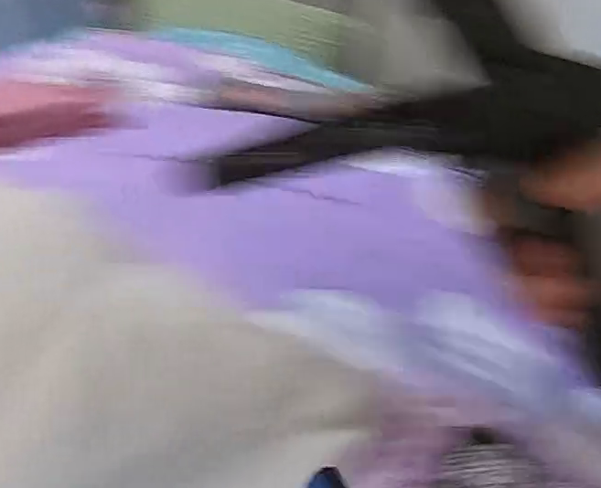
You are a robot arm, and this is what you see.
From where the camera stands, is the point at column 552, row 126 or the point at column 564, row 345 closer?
In the depth comparison of the point at column 552, row 126 and the point at column 564, row 345, the closer one is the point at column 552, row 126.
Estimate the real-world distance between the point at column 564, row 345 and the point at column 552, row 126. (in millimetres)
The estimated distance from the point at column 552, row 126 to the point at column 564, row 345 is 207 mm.
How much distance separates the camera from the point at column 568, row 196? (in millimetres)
The depth at the point at column 568, row 196 is 186 mm.
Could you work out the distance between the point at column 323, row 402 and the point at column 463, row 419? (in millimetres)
The point at column 323, row 402 and the point at column 463, row 419 are 73 mm apart.
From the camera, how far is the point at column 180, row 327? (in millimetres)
The point at column 180, row 327 appears at a camera distance of 262 mm.
